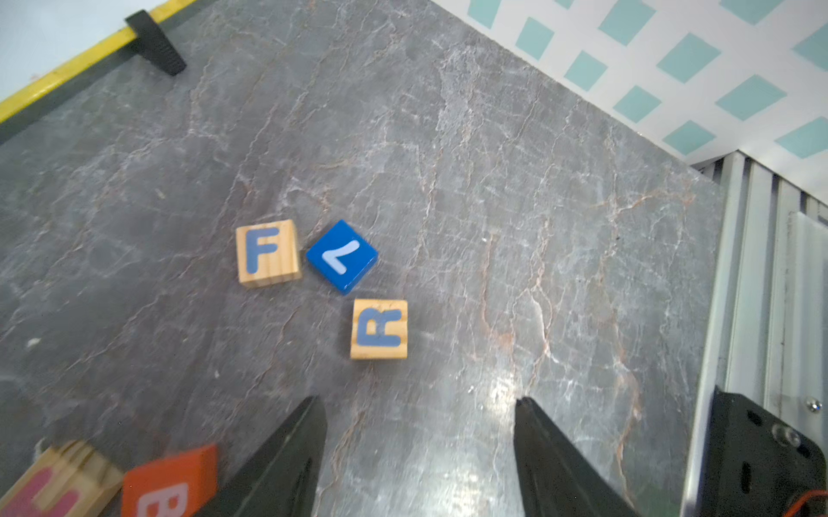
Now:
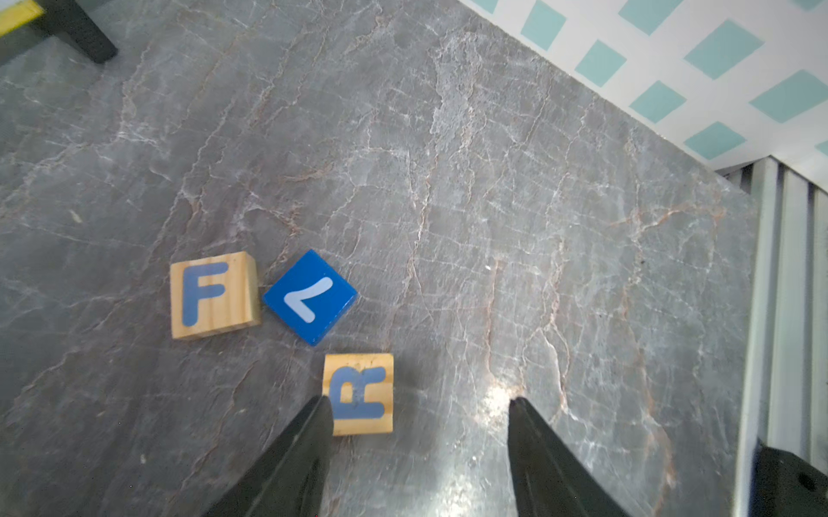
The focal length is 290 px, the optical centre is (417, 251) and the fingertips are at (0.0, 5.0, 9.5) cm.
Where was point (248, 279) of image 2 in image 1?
[294, 241]
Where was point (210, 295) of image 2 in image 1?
[266, 251]
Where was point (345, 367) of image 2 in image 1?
[369, 308]
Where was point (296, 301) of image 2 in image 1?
[332, 257]
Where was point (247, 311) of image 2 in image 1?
[294, 264]
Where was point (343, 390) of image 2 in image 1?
[368, 325]
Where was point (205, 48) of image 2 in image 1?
[252, 63]
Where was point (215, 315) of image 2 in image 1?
[271, 266]
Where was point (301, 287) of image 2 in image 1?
[335, 247]
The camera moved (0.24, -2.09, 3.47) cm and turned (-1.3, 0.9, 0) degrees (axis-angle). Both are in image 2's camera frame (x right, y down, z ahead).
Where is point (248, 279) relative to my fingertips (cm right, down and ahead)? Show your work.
Same point in image 1: (294, 241)
Lens distortion: small
With the camera's turn undone = (294, 241) rotated by (1.3, -0.9, 0) degrees = (288, 234)
Parallax in y = 234 - 279 = -45 px
Pixels from centre = 234 - 251 = -17 px
Depth = (focal length * move down - pixels from centre * move ahead) / parallax = (290 * (-2.09) - (-17) * 3.47) / (-45) = (-606.1 - (-58.99)) / (-45) = -547.11 / (-45) = 12.2 cm
Right of the camera = (x - centre x) * depth / focal length = (248 - 417) * 12.2 / 290 = -7.1 cm
Down from the camera = (y - centre y) * depth / focal length = (279 - 251) * 12.2 / 290 = 1.2 cm
Offset = (right, down, depth) - fingertips = (-7.1, 1.2, 12.2) - (0.0, 5.0, 9.5) = (-7.1, -3.8, 2.7) cm
Would the fingertips close on that exact spot? no
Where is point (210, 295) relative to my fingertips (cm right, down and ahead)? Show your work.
Same point in image 1: (266, 251)
Lens distortion: small
With the camera's turn undone = (266, 251) rotated by (1.3, -0.9, 0) degrees = (260, 244)
Parallax in y = 244 - 295 = -51 px
Pixels from centre = 244 - 251 = -7 px
Depth = (focal length * move down - pixels from centre * move ahead) / parallax = (290 * (-2.09) - (-7) * 3.47) / (-51) = (-606.1 - (-24.29)) / (-51) = -581.81 / (-51) = 11.4 cm
Right of the camera = (x - centre x) * depth / focal length = (210 - 417) * 11.4 / 290 = -8.1 cm
Down from the camera = (y - centre y) * depth / focal length = (295 - 251) * 11.4 / 290 = 1.7 cm
Offset = (right, down, depth) - fingertips = (-8.1, 1.7, 11.4) - (0.0, 5.0, 9.5) = (-8.1, -3.3, 1.9) cm
Would the fingertips close on that exact spot? no
